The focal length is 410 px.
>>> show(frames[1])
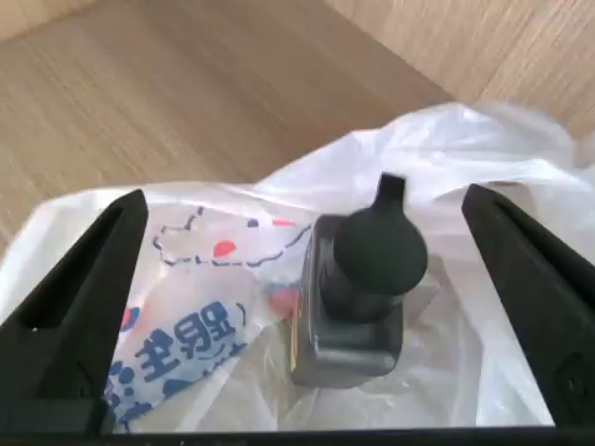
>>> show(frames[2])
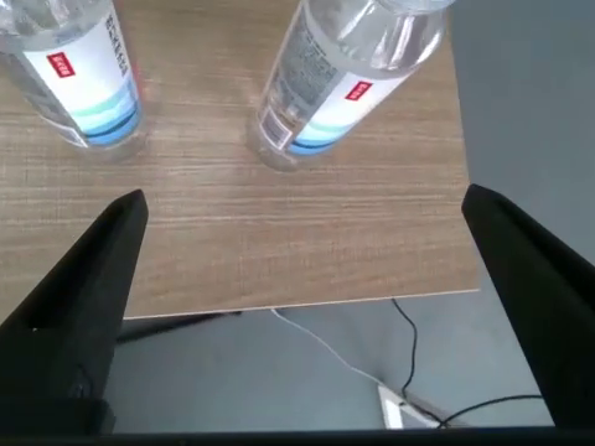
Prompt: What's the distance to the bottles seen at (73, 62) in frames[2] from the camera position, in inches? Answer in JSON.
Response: {"result_in": 5.5}

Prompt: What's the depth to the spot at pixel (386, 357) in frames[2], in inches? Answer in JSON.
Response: {"result_in": 43.2}

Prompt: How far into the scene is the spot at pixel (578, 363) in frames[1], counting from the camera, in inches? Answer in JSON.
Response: {"result_in": 3.1}

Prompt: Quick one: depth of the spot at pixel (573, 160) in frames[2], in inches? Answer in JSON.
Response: {"result_in": 53.4}

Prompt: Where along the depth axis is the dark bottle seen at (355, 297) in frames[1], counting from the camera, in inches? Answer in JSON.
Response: {"result_in": 5.3}

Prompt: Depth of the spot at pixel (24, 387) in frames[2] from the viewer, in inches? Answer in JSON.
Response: {"result_in": 2.4}

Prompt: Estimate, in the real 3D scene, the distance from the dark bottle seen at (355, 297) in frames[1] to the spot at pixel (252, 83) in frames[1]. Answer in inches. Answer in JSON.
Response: {"result_in": 10.2}

